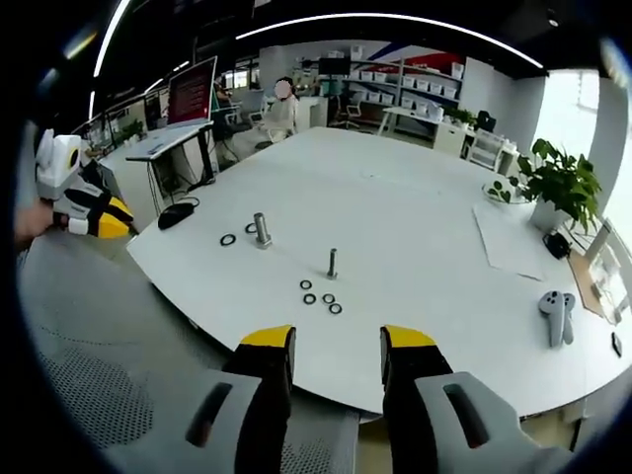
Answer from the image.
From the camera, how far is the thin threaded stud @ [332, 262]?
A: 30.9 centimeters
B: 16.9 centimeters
A

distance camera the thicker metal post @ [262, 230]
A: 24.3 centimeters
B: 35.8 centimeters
B

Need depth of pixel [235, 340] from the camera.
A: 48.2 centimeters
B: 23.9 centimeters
B

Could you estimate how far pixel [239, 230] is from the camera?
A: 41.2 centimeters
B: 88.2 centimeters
A

